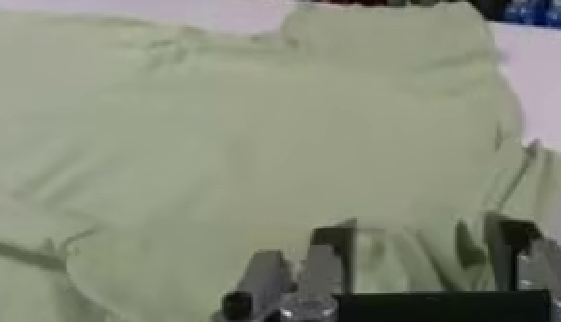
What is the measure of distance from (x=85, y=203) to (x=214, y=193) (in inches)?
2.66

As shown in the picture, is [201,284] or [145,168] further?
[145,168]

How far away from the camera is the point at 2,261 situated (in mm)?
341

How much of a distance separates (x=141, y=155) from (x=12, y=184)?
69mm

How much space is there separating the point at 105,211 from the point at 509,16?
1.036 meters

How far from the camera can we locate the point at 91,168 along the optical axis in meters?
0.399

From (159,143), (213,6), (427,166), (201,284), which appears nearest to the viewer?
(201,284)

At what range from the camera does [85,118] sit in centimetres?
44.6

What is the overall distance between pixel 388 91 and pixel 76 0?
0.339m

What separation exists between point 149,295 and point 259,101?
17.7 cm

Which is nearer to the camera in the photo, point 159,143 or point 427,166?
point 427,166

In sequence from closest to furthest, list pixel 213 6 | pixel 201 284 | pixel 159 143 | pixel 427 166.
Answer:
1. pixel 201 284
2. pixel 427 166
3. pixel 159 143
4. pixel 213 6

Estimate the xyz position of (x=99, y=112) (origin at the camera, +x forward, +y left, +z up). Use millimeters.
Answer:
(452, 116, 33)

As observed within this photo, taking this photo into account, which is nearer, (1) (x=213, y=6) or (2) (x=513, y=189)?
(2) (x=513, y=189)

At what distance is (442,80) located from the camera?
0.442m

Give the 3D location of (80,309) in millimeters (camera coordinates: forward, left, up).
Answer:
(309, 85, -64)

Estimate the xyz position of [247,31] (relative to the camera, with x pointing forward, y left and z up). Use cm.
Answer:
(54.0, 2.6, 10.7)

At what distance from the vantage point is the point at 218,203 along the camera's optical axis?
0.359 m

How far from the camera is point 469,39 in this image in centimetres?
49.0

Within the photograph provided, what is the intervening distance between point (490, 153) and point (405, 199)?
0.065 m

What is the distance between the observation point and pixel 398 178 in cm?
35.7

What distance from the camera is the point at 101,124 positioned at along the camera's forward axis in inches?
17.31

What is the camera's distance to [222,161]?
38.9cm
